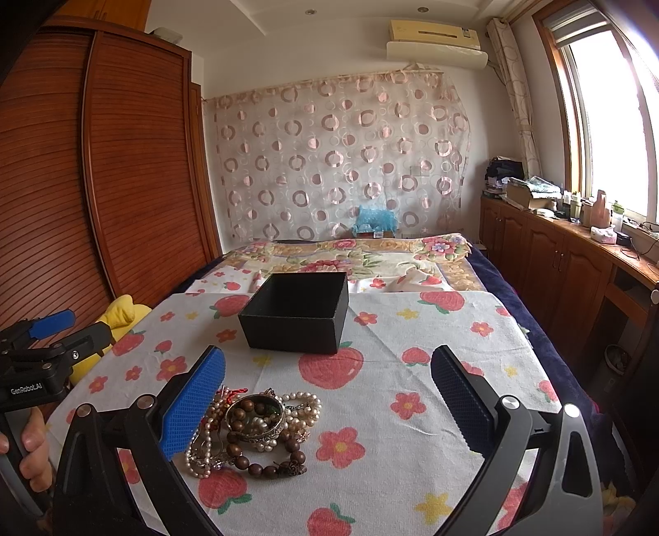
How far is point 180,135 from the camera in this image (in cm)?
105.1

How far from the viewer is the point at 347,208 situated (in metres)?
2.143

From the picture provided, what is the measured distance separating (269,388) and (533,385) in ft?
1.031

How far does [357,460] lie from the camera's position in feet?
0.588

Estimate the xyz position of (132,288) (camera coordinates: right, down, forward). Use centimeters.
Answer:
(-82.3, 4.5, 82.7)

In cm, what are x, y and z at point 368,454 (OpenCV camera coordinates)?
(3.6, 15.7, 18.4)

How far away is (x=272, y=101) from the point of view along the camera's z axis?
5.874ft

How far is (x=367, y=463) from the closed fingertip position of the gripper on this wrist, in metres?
0.137

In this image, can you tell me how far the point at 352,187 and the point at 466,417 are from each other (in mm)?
2163

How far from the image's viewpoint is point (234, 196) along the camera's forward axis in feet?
7.203

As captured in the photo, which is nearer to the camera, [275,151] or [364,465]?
[364,465]

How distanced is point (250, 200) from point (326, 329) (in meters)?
2.181

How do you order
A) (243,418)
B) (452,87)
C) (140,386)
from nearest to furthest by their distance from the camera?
(243,418), (140,386), (452,87)

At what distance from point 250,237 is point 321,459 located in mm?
2365

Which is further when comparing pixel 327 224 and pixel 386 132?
pixel 327 224

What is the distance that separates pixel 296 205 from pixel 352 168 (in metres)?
0.587

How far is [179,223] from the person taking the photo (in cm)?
114.8

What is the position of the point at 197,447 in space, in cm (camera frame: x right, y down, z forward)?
(-13.0, 16.8, 18.5)

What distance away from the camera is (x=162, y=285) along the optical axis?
1.020 m

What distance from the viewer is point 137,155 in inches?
31.13

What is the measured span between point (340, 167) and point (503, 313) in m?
1.942

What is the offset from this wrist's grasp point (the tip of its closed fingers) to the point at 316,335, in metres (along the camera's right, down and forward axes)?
(-0.016, 0.033, 0.173)

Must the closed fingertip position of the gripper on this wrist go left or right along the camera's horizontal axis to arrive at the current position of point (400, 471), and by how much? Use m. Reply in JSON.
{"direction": "right", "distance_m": 0.060}

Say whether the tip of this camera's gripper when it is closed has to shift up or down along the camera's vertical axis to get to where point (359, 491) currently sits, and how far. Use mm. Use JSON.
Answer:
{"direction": "down", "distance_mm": 137}

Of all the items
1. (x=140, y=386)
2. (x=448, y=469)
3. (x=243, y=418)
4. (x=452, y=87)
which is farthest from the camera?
(x=452, y=87)

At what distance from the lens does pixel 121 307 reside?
0.547 metres

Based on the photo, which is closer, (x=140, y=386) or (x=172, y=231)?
(x=140, y=386)
